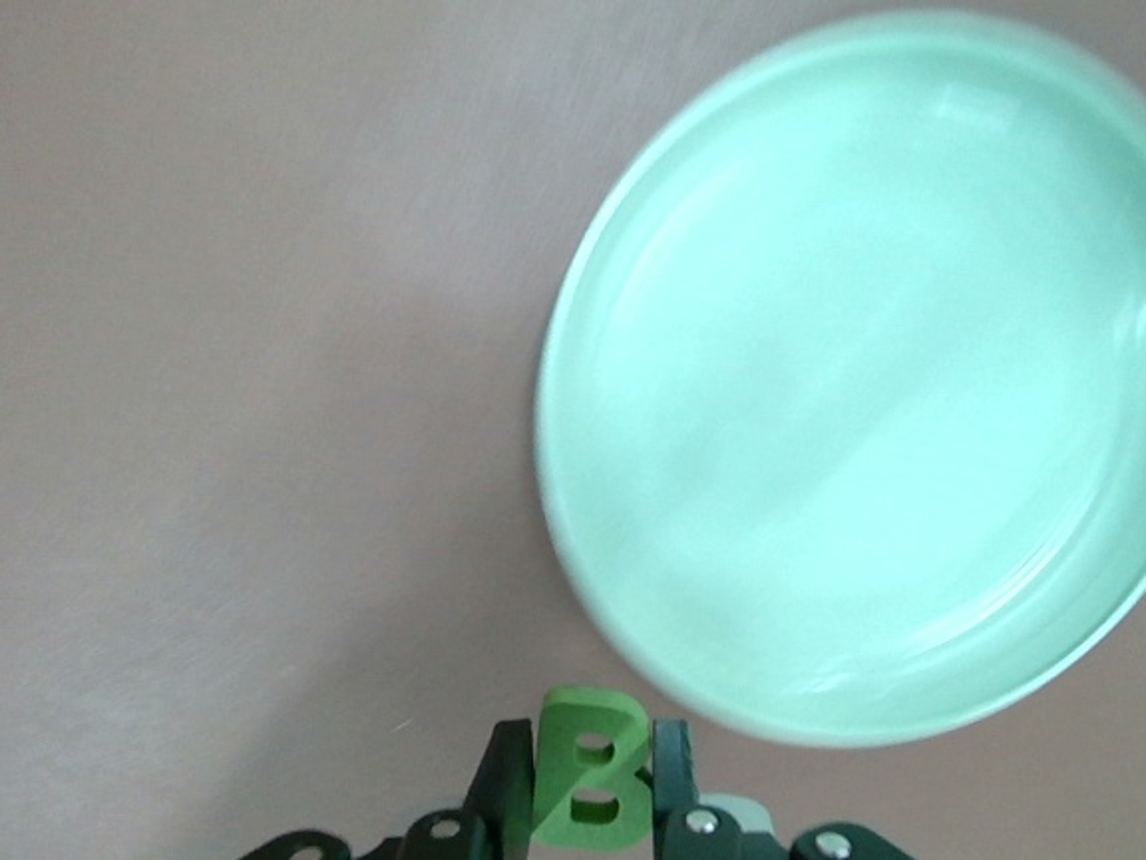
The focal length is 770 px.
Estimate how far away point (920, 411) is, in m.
0.235
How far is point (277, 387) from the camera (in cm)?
21.7
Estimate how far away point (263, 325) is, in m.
0.212
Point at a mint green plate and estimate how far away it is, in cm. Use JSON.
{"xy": [876, 381], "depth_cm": 23.2}
